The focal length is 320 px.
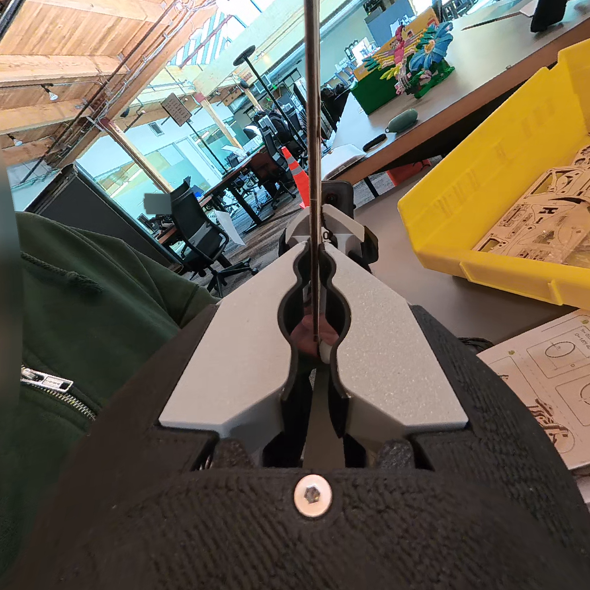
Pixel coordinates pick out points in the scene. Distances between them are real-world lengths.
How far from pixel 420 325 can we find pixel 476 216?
1.029 feet

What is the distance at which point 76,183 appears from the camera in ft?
2.39

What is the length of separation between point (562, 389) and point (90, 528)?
249 mm

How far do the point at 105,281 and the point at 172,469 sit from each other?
1.160ft

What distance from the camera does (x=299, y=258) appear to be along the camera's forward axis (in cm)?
11.8

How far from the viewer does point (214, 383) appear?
0.249 ft

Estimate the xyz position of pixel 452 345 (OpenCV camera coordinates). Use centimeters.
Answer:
(4.1, 1.2, 8.1)

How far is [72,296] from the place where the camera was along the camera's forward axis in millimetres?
318

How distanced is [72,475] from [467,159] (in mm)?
384

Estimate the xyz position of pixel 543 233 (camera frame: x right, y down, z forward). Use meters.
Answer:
(0.235, -0.060, 0.282)

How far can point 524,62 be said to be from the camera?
0.47 metres

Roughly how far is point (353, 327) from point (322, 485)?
0.04 m

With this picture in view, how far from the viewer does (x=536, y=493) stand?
0.05 metres

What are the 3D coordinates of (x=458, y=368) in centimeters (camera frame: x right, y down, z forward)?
(3.9, 1.7, 7.5)

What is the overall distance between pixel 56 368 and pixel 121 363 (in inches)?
1.79

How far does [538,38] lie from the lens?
0.49m

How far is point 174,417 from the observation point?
0.07 metres

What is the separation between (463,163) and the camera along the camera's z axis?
0.32 m
